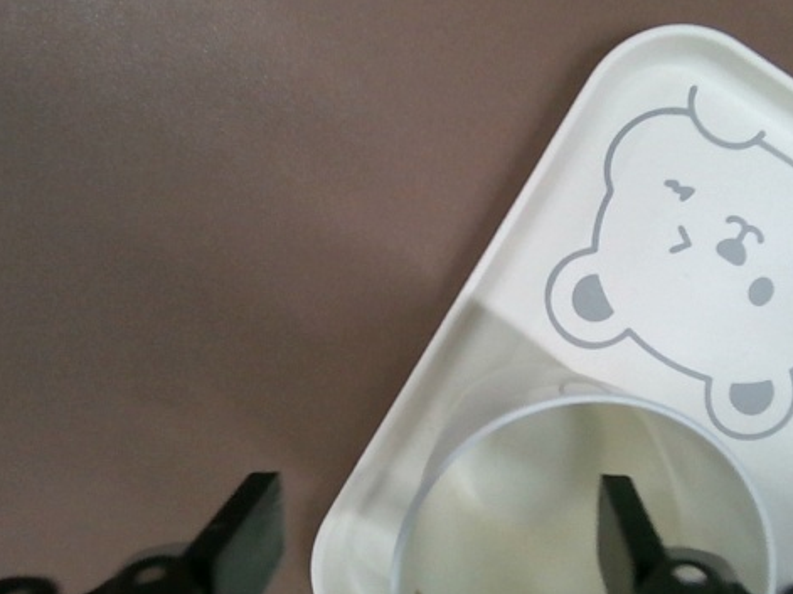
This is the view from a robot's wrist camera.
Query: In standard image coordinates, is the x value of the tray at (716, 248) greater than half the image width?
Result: yes
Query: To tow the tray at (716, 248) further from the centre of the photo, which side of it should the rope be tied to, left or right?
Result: right
